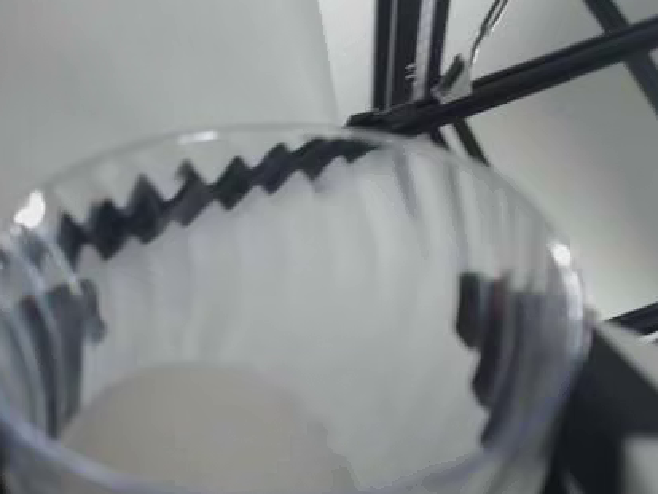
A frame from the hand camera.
**What's the range from the camera to pixel [313, 21], in mm? Answer in JSON.**
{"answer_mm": 767}

**is pixel [244, 113] more distant from the lens than pixel [507, 142]
Answer in JSON.**
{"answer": false}

**Need depth of pixel [574, 94] from the camera. In mm, please. Answer in JSON.**
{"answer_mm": 2513}

**How far are pixel [96, 102] and pixel [244, 113] from each other, in mm? Answer in JSON.**
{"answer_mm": 112}

